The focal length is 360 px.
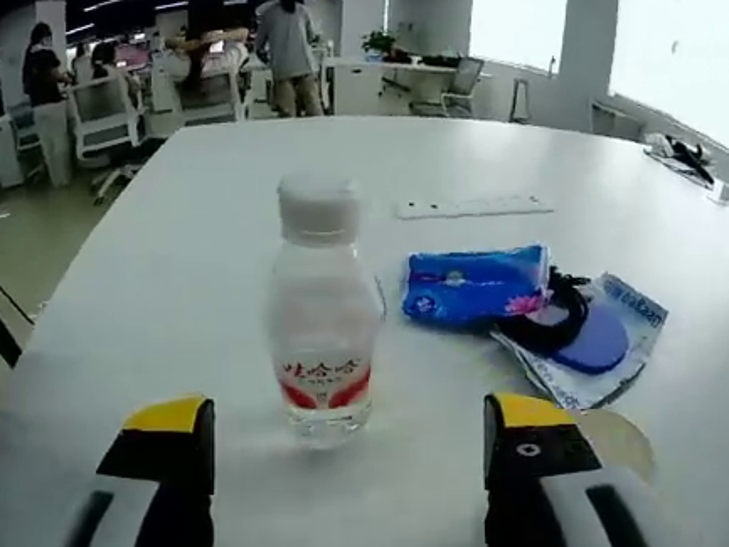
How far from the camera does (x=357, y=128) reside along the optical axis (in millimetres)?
848

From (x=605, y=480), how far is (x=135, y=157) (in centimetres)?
307.6

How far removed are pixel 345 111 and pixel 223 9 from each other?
4.846ft

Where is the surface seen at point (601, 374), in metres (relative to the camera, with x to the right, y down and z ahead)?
(0.216, 0.096, 0.262)

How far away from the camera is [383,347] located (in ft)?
0.980

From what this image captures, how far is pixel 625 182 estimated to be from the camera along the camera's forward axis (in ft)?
2.330

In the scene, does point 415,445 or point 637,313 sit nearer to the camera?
point 415,445

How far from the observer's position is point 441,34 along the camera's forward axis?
14.270 ft

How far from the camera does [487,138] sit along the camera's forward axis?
2.825 feet

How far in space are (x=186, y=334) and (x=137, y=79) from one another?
2.718m

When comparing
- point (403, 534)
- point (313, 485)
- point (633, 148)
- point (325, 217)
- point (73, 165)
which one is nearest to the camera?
point (325, 217)

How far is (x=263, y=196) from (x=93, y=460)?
1.402ft

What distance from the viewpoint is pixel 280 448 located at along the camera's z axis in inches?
8.58

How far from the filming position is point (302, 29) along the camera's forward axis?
6.926ft

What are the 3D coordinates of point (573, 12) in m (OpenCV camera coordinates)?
(1.948, -2.292, 2.147)

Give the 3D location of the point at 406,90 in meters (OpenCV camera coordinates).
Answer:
(0.476, -1.977, 3.480)

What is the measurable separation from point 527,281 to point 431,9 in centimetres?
586.4

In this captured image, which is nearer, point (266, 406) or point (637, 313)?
point (266, 406)

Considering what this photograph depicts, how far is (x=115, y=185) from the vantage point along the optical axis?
2.314 meters

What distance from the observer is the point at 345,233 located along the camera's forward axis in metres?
0.135

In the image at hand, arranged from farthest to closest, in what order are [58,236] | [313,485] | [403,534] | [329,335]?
[58,236] > [313,485] > [403,534] > [329,335]

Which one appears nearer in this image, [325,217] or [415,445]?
[325,217]

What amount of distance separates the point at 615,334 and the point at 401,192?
37.2cm
